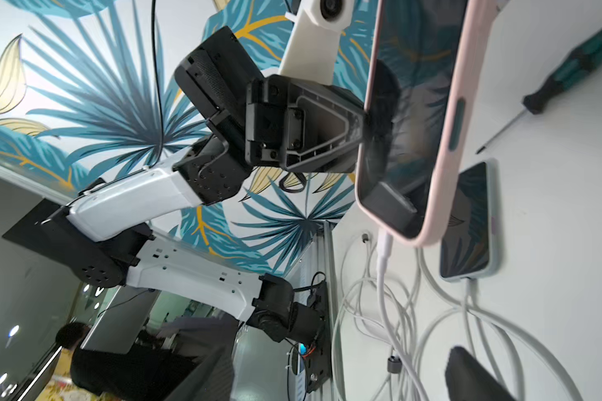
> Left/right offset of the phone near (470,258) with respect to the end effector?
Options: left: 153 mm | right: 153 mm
right: 153 mm
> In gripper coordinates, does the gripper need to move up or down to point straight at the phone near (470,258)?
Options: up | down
down
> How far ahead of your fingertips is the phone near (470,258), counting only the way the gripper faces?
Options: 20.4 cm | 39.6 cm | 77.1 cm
20.4 cm
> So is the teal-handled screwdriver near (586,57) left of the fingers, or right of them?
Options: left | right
right
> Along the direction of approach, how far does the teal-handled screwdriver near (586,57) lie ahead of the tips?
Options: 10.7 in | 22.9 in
10.7 in
